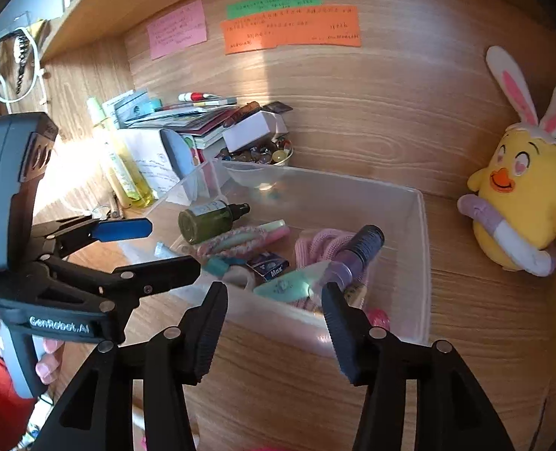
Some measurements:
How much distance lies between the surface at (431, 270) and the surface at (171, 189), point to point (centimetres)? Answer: 30.2 cm or so.
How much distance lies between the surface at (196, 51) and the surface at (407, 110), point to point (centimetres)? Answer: 35.3 cm or so.
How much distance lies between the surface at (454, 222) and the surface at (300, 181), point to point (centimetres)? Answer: 23.3 cm or so.
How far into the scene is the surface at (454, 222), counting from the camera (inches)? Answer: Approximately 10.4 in.
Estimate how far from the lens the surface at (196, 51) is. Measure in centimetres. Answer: It's roughly 30.4 cm from the lens.
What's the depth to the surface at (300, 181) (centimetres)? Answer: Roughly 25.2 cm from the viewpoint.
